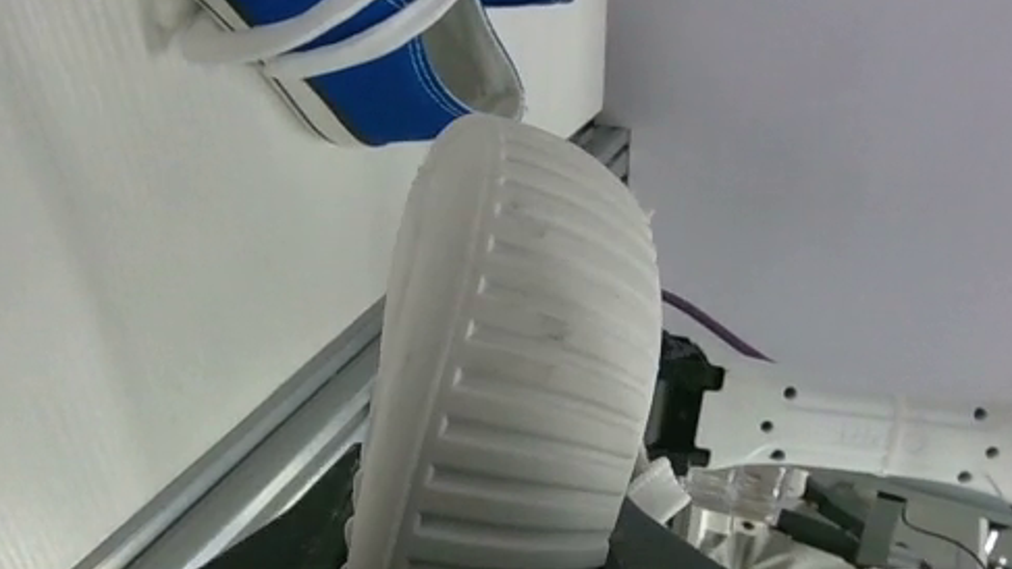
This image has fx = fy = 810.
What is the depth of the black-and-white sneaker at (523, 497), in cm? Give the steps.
Actual span ≈ 3.1 cm
Edges: (359, 474), (618, 511)
Span in pixels = √((618 - 359)² + (511 - 474)²) = 262 px
Depth = focal length × actual span / span in pixels = 810 × 3.1 / 262 = 9.6 cm
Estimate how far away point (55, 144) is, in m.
0.24
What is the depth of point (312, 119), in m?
0.33
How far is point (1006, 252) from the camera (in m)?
0.63
